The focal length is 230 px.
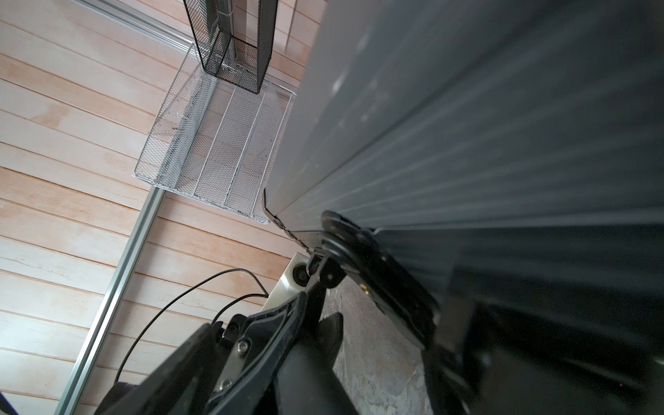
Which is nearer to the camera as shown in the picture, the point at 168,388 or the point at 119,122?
the point at 168,388

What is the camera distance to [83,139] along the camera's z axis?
0.558 meters

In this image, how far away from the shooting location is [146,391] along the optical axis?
63mm

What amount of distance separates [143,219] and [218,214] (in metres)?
0.172

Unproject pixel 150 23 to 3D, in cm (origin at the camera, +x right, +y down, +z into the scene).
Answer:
(-42.0, -42.4, 57.9)

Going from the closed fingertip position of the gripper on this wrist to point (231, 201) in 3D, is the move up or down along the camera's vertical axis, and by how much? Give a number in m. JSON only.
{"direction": "up", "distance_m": 0.060}

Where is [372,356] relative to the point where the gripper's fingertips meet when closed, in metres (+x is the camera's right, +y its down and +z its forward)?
(0.060, 0.109, 0.166)

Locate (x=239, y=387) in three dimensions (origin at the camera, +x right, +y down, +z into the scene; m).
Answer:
(-0.037, 0.080, 0.109)

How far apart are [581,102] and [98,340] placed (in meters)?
0.803

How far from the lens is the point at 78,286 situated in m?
0.537

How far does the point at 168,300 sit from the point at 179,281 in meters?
0.048

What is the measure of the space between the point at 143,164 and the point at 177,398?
55.1 centimetres

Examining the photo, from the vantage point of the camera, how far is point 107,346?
551 mm

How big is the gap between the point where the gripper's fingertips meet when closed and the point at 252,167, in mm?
553

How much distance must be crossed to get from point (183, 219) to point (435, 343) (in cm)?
67.3

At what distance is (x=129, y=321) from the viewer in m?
0.563

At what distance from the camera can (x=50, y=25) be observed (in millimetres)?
556

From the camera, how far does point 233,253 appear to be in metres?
0.635

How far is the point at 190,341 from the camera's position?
0.082m

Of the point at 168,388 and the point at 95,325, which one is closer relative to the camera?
the point at 168,388

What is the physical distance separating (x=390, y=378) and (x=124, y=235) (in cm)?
65.0

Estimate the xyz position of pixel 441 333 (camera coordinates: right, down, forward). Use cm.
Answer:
(3.7, 3.6, 6.9)

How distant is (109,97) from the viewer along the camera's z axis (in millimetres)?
577

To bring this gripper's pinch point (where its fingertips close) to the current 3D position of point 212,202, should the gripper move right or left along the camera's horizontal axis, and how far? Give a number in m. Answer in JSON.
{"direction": "left", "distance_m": 0.254}
